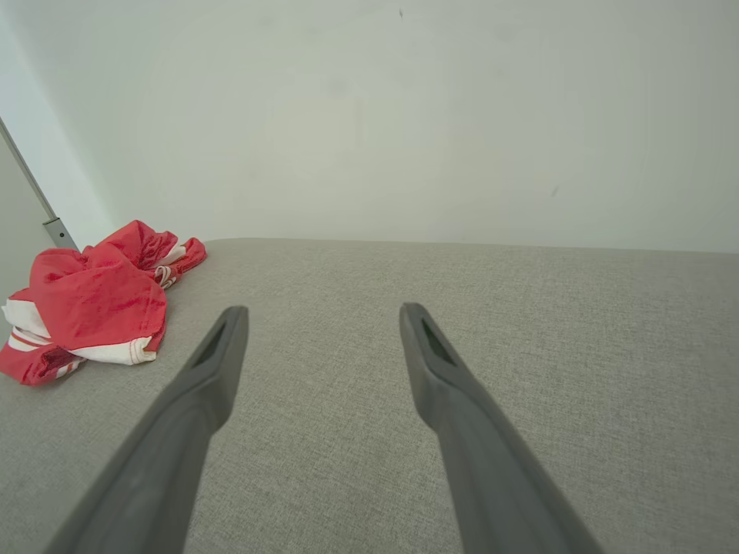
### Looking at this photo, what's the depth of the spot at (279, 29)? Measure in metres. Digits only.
0.589

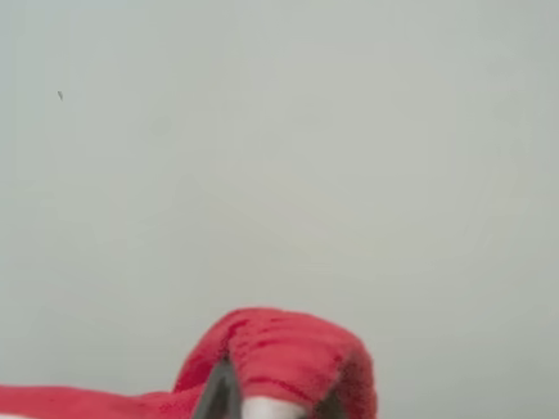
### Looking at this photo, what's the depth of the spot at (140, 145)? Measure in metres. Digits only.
0.559

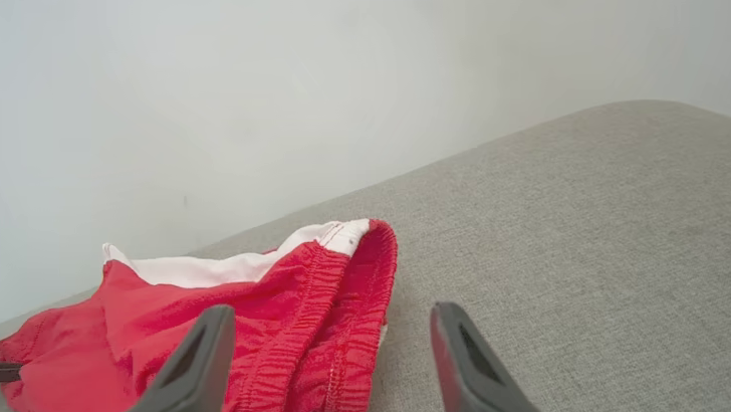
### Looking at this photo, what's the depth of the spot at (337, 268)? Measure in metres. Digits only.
0.230

